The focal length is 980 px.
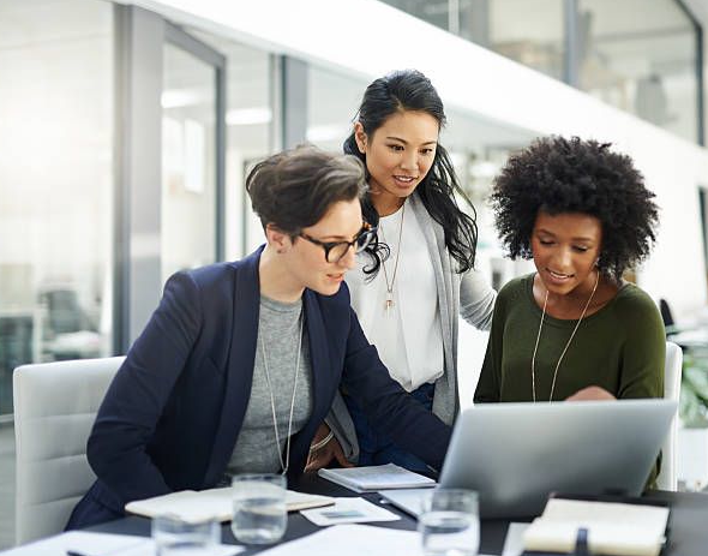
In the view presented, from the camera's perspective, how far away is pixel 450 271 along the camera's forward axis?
2327mm

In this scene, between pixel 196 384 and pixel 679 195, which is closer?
pixel 196 384

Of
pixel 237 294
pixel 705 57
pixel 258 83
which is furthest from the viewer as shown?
pixel 705 57

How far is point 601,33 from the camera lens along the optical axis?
8.03 m

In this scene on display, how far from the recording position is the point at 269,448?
6.28 feet

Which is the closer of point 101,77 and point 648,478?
point 648,478

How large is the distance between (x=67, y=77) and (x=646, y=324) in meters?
2.38

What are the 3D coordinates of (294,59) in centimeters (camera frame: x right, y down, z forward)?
(-25, -92, 412)

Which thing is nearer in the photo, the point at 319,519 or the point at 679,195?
the point at 319,519

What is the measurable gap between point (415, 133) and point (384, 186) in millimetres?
156

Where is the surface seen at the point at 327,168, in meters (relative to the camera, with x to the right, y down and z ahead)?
(-0.05, -0.20, 1.77)

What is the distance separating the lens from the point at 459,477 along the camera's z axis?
1.47 metres

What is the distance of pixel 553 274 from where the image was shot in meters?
1.89

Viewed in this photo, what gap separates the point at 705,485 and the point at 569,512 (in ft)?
12.8

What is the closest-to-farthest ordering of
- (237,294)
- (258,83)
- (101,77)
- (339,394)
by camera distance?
(237,294) → (339,394) → (101,77) → (258,83)

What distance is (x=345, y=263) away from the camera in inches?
69.2

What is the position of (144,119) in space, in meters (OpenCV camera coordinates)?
(-0.74, -0.56, 3.46)

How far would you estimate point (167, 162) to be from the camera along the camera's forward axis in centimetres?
398

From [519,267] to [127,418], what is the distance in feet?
12.5

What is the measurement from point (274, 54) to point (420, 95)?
6.74ft

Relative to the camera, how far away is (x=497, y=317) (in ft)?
6.94

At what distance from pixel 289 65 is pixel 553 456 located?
2.93 m

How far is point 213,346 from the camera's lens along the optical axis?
1.80 meters
